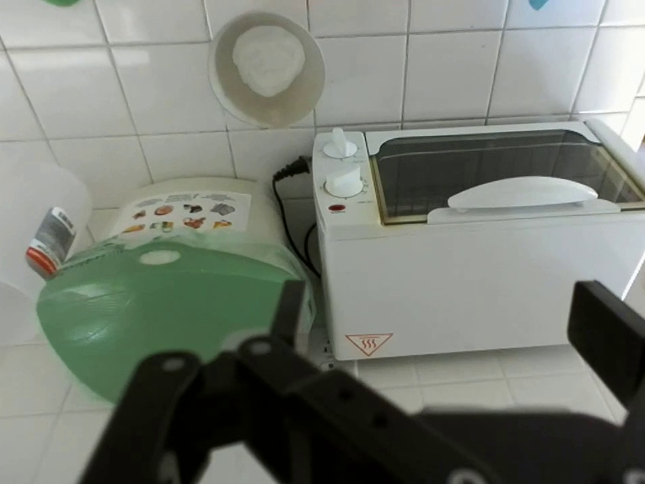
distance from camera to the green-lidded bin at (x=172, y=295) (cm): 50.0
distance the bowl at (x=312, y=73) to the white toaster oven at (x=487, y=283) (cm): 29.3
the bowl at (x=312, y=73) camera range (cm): 52.8
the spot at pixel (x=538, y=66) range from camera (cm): 56.8
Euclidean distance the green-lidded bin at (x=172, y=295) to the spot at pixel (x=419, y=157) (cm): 30.6
